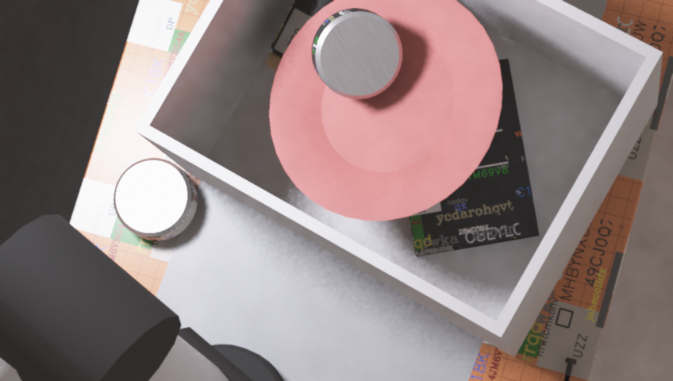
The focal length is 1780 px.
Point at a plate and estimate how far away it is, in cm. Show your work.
Location: (397, 125)
Edges: (270, 110), (500, 110)
Span in pixels = 500 - 270 = 230 px
Real span ≈ 23.6 cm
Depth = focal length × real span / span in pixels = 1780 × 23.6 / 230 = 182.6 cm
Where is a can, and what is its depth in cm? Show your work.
Location: (356, 53)
Edges: (324, 21), (388, 85)
Span in pixels = √((388 - 324)² + (85 - 21)²) = 91 px
Real span ≈ 8.7 cm
Depth = focal length × real span / span in pixels = 1780 × 8.7 / 91 = 170.2 cm
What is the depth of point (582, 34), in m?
1.677
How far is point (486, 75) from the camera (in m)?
1.697
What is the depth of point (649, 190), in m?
2.477
